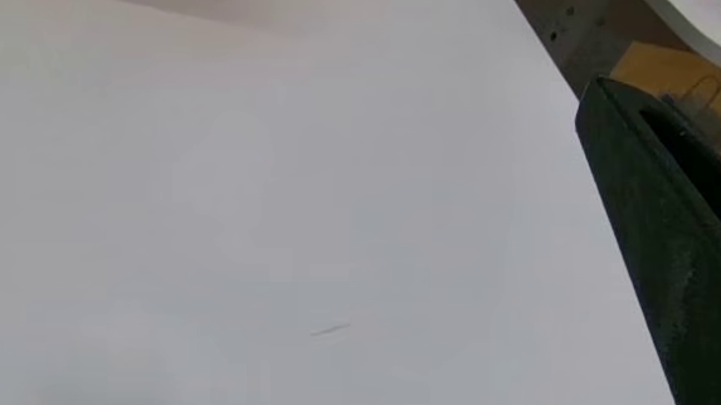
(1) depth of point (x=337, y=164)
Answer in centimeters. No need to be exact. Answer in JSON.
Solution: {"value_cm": 39}
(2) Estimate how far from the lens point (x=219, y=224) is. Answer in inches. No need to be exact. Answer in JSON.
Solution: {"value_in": 13}
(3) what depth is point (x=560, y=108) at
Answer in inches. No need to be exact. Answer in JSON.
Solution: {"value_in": 20}
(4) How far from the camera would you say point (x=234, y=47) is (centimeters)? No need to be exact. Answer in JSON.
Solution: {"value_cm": 43}
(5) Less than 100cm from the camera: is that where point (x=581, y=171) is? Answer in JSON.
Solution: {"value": true}
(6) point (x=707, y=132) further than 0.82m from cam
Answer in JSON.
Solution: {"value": true}
